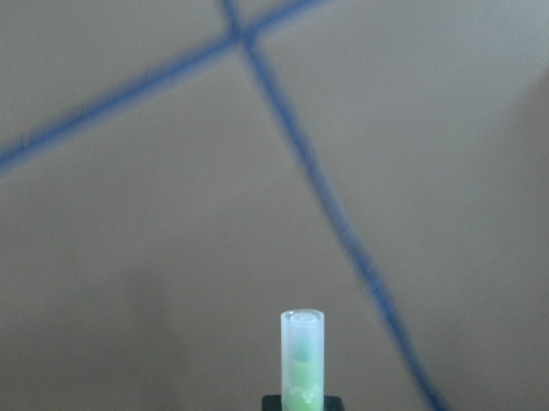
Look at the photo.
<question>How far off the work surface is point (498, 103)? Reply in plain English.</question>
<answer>It's 0.000 metres up.</answer>
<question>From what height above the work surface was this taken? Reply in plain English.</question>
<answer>The camera is at 0.231 metres.</answer>
